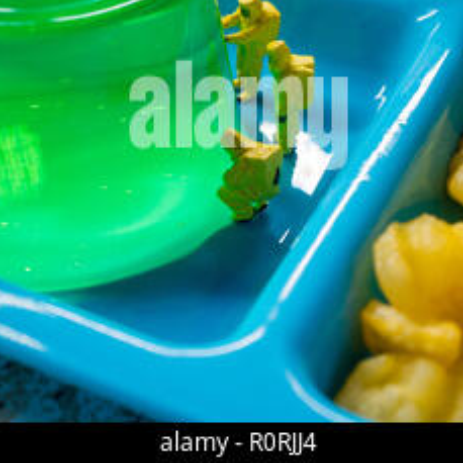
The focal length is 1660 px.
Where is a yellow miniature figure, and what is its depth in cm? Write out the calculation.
Location: (288, 91)
Endpoints: (282, 41), (290, 150)
Size in pixels = √((290 − 282)² + (150 − 41)²) = 109 px
Real size ≈ 2.0 cm
Depth = focal length × real size / size in pixels = 1660 × 2.0 / 109 = 30.5 cm
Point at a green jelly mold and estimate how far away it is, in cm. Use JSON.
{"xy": [31, 81], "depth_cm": 26.8}
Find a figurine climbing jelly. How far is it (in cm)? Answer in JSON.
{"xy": [251, 39], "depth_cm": 30.1}
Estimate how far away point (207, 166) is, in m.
0.288
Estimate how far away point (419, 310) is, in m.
0.240
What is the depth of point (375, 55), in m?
0.326
